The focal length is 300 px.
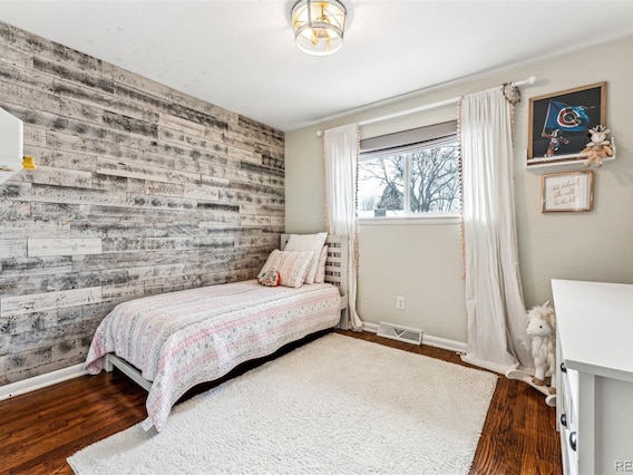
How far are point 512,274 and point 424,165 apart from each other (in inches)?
50.3

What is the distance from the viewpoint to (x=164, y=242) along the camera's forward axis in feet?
9.22

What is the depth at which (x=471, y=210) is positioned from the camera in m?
2.48

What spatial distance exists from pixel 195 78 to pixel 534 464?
11.2 ft

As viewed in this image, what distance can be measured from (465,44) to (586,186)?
1.31 metres

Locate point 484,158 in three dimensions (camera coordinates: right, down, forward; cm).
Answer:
(137, -64, 241)

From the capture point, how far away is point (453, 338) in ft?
8.76

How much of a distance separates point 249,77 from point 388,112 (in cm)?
137

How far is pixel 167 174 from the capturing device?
111 inches

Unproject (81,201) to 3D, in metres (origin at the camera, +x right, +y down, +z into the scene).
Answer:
(-1.74, -0.27, 2.34)

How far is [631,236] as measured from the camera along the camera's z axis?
192cm

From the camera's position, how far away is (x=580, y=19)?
179 cm

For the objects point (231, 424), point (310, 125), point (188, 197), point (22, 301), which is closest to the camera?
point (231, 424)

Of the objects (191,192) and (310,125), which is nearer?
(191,192)

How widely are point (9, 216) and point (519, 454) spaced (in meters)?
3.26

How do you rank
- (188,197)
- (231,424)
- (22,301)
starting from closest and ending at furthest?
(231,424) < (22,301) < (188,197)

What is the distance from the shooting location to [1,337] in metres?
2.05

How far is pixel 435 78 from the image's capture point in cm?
254

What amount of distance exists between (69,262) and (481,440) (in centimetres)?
289

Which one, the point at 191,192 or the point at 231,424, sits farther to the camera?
the point at 191,192

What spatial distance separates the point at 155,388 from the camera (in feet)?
5.65

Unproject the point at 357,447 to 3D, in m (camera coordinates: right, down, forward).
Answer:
(0.21, 1.05, 1.52)

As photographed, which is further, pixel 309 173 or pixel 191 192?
pixel 309 173
